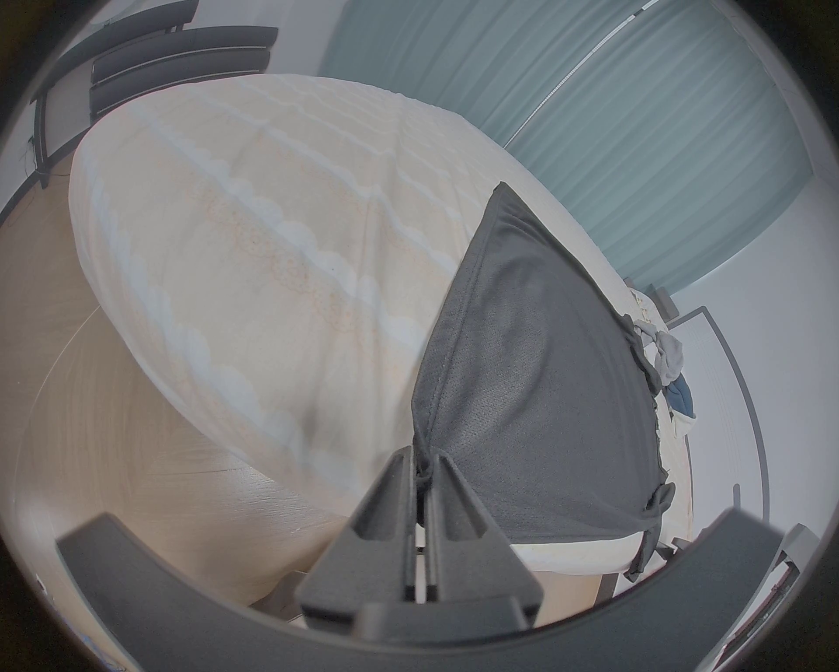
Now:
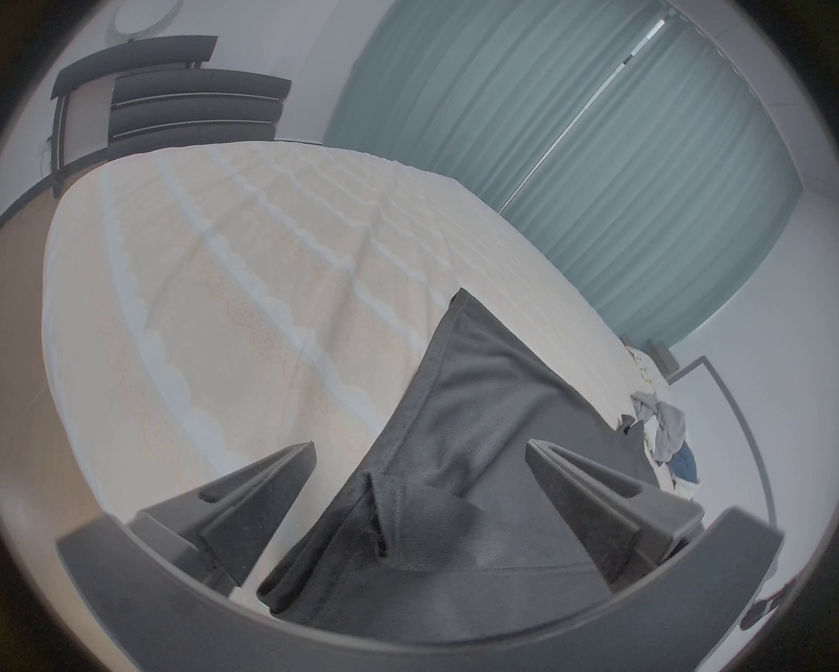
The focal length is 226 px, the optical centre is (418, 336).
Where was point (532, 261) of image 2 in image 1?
[538, 193]
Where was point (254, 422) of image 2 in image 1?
[339, 235]
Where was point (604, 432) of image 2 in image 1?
[609, 333]
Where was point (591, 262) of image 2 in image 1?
[596, 204]
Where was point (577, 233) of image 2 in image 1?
[583, 174]
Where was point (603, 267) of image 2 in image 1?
[608, 209]
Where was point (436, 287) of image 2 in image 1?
[459, 186]
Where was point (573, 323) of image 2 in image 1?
[577, 249]
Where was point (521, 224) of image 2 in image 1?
[526, 161]
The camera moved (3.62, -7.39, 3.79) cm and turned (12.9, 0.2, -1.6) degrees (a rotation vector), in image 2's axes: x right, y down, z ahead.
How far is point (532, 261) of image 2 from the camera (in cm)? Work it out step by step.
Match in image 1: (538, 193)
Lens distortion: too large to triangulate
Depth by eye ≈ 71.1 cm
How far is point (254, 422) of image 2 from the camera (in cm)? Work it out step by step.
Match in image 1: (339, 235)
Lens distortion: too large to triangulate
Depth by eye ≈ 9.2 cm
